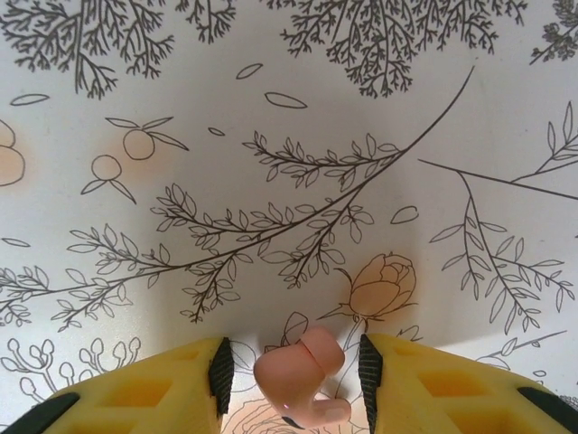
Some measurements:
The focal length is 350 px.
Query: Could you estimate how far pixel column 401, row 172 is from the camera, in mm? Roughly is fine. Just the number.
Result: 82
Query: Would you say pixel column 534, row 210 sits under 50 mm away from the camera? Write 1 for yes and 0 for no.
Result: 0
Query: Checking: how far is pixel column 272, row 116 from my camera right now, in mm? Roughly is fine. Just the number.
Result: 77
Query: Find the depth of pixel column 43, row 83. Measure in mm. Roughly is fine. Just the number.
Result: 72
Query: Estimate the distance from the camera to pixel column 349, row 269. Measure in mm. Roughly is fine. Just the number.
Result: 88
Query: What depth would a depth sensor at the camera report for pixel column 422, row 178, in mm? Roughly is fine. Just the number.
Result: 83
Query: Along the viewing direction, how far away is pixel column 548, row 294, in mm? Roughly is fine. Just the number.
Result: 95
